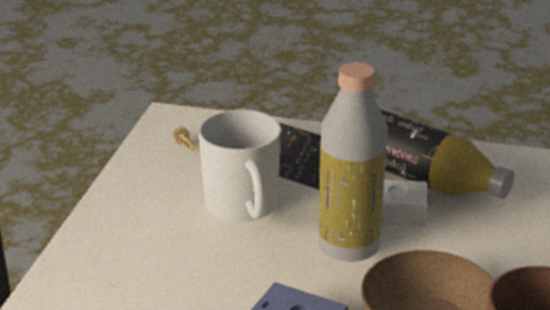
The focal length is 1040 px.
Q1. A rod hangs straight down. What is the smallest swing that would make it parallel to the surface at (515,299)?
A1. 3°.

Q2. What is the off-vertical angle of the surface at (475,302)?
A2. 41°.

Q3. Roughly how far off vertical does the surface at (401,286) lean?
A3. 43°.

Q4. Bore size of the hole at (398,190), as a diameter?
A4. 2 centimetres.

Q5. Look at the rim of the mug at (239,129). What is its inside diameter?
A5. 8 centimetres.

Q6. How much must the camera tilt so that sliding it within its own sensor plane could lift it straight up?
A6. 31°.

